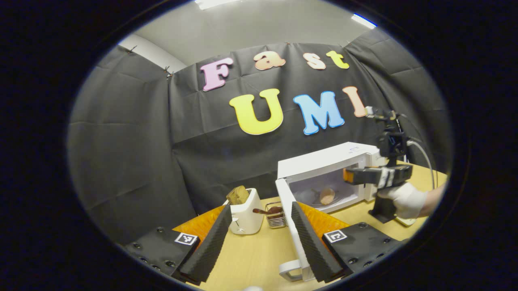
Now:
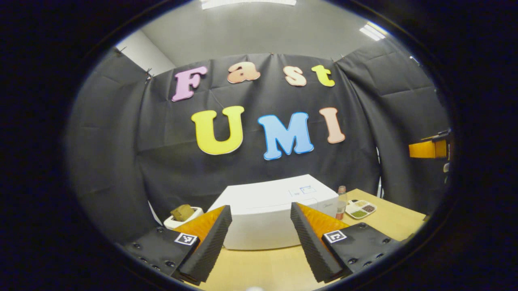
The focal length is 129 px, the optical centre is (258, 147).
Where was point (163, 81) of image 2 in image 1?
[188, 75]
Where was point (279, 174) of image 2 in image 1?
[320, 148]
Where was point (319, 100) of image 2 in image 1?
[340, 81]
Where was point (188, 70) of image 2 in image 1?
[213, 63]
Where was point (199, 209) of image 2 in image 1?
[253, 190]
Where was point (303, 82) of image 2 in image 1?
[323, 66]
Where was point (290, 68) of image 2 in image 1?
[308, 54]
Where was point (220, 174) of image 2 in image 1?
[265, 154]
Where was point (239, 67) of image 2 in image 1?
[263, 56]
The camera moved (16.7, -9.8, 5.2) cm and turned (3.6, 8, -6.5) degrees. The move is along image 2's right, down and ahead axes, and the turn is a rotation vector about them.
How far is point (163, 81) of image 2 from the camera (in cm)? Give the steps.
Match in image 1: (188, 75)
Lens distortion: too large to triangulate
Depth ≈ 74.3 cm
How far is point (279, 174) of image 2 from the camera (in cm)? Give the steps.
Match in image 1: (320, 148)
Lens distortion: too large to triangulate
Depth ≈ 82.2 cm
